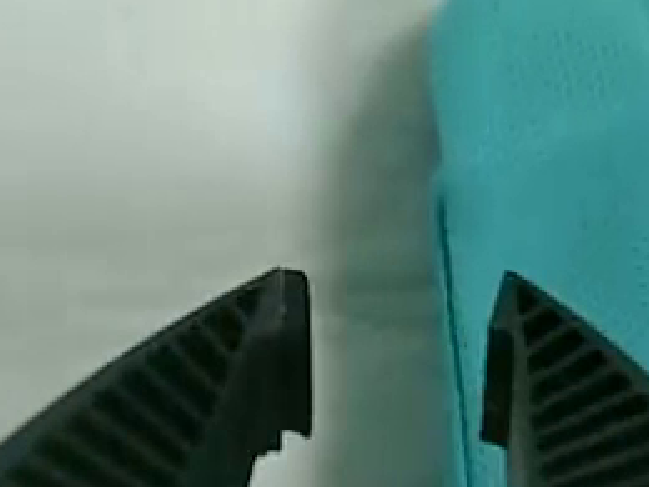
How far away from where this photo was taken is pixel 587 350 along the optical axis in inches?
4.48

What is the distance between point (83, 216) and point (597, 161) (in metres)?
0.077

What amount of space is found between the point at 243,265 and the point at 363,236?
0.018 m

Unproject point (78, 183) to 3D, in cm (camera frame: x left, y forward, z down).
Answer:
(3.6, 16.8, -0.9)

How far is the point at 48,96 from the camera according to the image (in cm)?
16.8

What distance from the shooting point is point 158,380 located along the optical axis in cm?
11.1

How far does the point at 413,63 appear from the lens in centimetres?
16.8

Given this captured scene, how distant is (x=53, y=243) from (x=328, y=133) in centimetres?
4.3

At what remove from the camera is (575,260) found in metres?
0.135

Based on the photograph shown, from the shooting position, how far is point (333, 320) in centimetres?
16.8

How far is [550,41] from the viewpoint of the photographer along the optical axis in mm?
137

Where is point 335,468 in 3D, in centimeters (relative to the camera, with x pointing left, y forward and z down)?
(-0.2, 16.7, 3.3)

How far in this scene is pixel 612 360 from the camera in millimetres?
112

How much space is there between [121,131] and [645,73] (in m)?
0.077

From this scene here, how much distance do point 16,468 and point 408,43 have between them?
94 millimetres

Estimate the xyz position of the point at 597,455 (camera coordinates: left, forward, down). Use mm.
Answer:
(-24, 99, 18)

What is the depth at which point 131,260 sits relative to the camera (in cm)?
16.8

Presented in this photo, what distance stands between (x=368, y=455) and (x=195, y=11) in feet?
0.232
